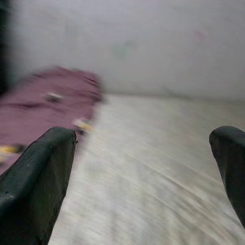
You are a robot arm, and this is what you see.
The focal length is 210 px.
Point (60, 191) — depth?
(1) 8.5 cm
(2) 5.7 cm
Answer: 1
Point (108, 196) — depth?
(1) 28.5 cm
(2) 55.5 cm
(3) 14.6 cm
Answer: 2
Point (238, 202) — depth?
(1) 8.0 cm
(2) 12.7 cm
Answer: 1
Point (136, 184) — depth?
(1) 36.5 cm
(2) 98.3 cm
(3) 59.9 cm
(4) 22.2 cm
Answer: 3
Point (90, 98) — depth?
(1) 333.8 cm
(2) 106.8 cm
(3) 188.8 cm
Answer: 2
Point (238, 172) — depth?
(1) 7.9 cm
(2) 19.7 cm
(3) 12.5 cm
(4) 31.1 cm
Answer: 1
